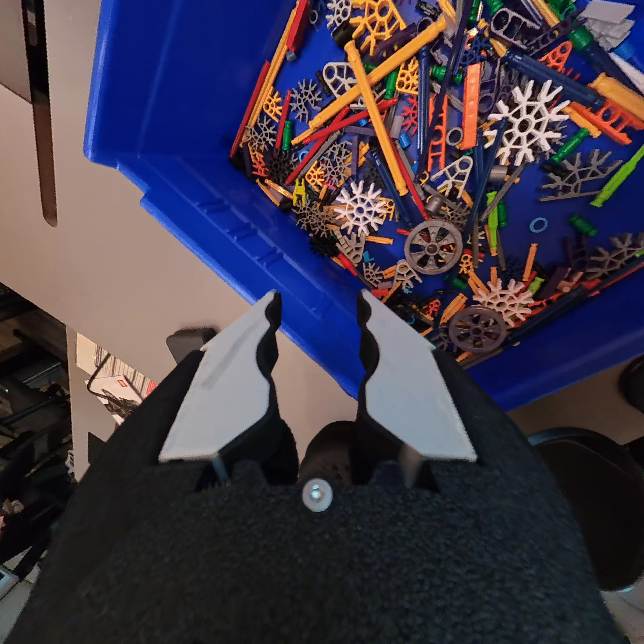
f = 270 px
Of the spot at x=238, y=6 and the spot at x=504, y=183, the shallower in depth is the spot at x=238, y=6.
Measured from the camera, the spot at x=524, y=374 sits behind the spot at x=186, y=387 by 4.2 inches.
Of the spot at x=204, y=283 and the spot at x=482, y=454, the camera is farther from the spot at x=204, y=283.
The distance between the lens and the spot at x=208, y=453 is 2.4 inches.
